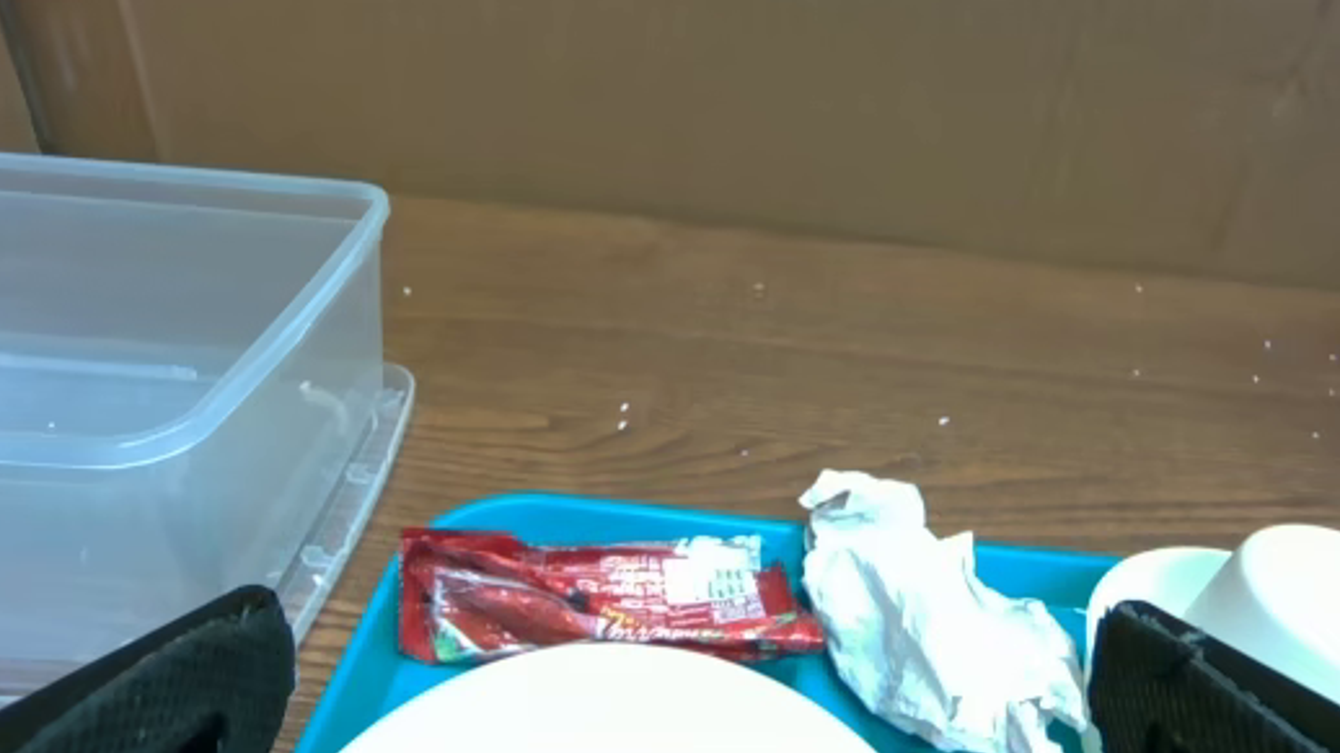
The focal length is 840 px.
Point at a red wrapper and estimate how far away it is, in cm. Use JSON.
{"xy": [500, 596], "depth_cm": 27.9}
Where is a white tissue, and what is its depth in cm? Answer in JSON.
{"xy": [955, 658], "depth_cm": 24.7}
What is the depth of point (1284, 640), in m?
0.209
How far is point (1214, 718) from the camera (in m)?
0.074
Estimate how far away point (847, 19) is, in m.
0.539
